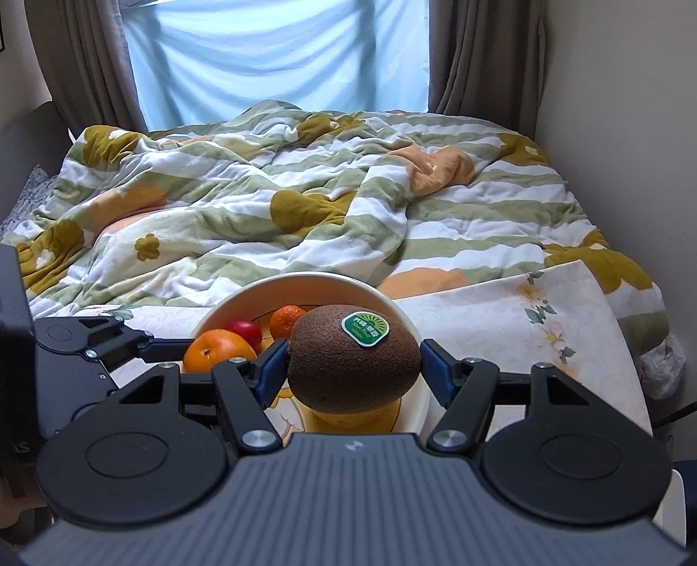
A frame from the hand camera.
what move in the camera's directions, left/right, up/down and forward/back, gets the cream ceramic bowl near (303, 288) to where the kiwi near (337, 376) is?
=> right: 3.8 centimeters, then down: 2.1 centimeters, then back: 17.4 centimeters
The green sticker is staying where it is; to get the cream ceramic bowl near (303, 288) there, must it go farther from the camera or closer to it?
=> closer
